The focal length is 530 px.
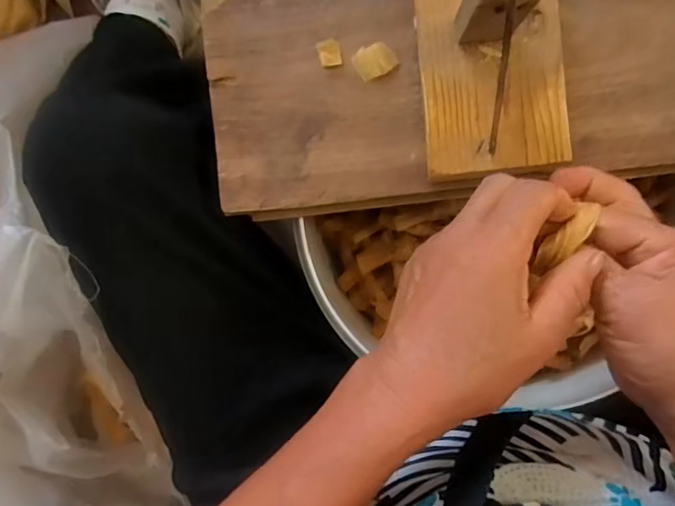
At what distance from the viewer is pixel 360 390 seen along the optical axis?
0.788ft

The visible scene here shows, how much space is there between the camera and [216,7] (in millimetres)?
367

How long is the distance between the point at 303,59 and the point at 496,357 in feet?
0.79

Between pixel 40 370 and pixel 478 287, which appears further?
pixel 40 370

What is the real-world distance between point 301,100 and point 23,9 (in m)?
0.54

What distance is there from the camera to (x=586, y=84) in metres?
0.34

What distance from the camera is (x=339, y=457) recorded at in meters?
0.23

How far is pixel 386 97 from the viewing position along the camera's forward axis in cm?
35.4

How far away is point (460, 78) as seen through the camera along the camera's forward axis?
330mm

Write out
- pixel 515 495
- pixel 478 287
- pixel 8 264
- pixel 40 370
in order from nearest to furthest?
1. pixel 478 287
2. pixel 515 495
3. pixel 8 264
4. pixel 40 370

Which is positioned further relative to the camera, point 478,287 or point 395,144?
point 395,144

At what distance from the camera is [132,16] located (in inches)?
21.26

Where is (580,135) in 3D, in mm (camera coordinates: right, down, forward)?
(160, -78, 340)

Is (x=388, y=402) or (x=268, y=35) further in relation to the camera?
(x=268, y=35)

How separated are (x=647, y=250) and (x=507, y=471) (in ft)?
0.44

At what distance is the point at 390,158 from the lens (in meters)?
0.35

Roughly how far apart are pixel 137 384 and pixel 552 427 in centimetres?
27.6

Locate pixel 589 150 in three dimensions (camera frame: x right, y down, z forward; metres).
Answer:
(0.165, -0.067, 0.339)

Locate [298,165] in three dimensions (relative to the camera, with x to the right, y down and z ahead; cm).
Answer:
(-2.6, -5.9, 35.9)

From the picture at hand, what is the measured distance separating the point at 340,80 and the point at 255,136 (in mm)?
69

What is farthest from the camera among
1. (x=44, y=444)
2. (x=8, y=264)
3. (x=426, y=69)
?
(x=44, y=444)

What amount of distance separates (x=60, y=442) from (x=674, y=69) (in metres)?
0.52

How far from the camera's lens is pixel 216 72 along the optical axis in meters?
0.37
